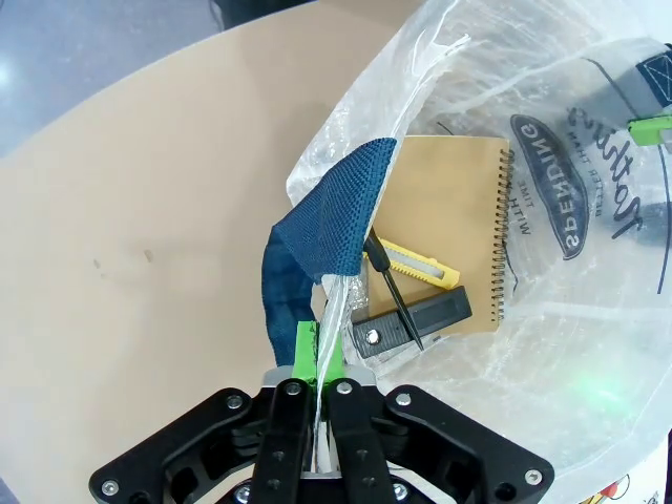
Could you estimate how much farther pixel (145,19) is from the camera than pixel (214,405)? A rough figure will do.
33 in
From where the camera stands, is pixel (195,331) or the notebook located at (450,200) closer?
the notebook located at (450,200)
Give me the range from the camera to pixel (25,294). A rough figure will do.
12 in
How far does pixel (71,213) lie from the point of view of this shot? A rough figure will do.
13 in
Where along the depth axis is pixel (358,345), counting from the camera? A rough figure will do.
9 in
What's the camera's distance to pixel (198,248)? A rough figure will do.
14 in
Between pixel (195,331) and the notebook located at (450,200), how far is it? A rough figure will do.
11 in
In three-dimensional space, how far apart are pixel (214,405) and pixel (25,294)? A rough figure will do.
15 in
